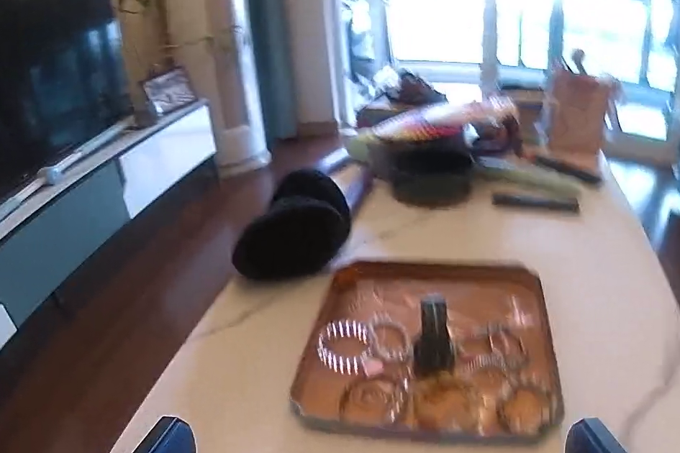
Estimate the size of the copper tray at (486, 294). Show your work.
Real size ≈ 26.3 cm
Opposite edges: (303, 351), (554, 355)
Apparent size = √((554 - 303)² + (355 - 351)²) = 251 px
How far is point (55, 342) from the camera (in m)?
1.092
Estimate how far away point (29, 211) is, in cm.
91.1
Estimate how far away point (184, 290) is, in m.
1.287
